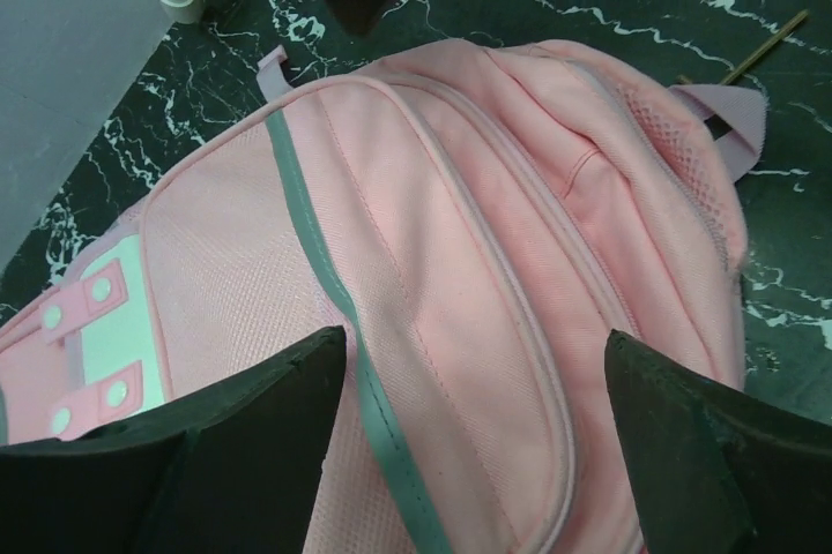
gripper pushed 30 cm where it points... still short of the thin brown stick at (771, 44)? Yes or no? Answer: no
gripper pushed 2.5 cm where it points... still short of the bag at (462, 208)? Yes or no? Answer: yes
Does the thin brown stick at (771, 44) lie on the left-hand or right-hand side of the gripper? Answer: Hmm, right.
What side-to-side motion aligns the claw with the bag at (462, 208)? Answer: For the bag at (462, 208): 0.4 cm to the left.
